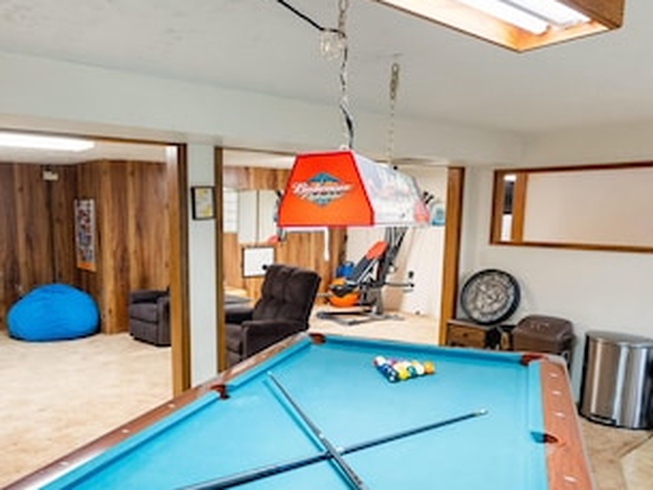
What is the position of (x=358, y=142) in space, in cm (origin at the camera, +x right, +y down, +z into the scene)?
(19, -72, 411)

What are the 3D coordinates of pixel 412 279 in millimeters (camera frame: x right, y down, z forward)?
(1210, 564, 8578)

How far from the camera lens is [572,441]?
189 centimetres

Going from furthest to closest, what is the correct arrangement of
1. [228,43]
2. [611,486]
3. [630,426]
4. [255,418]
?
[630,426], [611,486], [228,43], [255,418]

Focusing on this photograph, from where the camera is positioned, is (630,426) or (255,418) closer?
(255,418)

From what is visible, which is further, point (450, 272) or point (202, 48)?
point (450, 272)

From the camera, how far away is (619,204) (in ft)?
19.6

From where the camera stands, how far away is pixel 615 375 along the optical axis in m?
4.37

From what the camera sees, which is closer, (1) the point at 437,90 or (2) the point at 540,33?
(2) the point at 540,33

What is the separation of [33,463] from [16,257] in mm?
4569

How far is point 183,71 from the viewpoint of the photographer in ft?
9.38

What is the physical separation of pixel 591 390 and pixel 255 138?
3.21m

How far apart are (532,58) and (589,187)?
3659 mm

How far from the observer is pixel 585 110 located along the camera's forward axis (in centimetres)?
416

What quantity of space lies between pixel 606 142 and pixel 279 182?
188 inches

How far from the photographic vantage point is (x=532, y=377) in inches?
105

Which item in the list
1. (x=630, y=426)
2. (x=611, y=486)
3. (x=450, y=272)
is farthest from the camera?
(x=450, y=272)

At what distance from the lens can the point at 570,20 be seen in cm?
198

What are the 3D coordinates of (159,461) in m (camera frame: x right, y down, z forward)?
(-0.53, 0.68, 1.59)

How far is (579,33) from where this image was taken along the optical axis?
77.9 inches

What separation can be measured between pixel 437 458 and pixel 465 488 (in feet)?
0.63

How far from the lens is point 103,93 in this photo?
2727 millimetres

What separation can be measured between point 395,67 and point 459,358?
1.50m
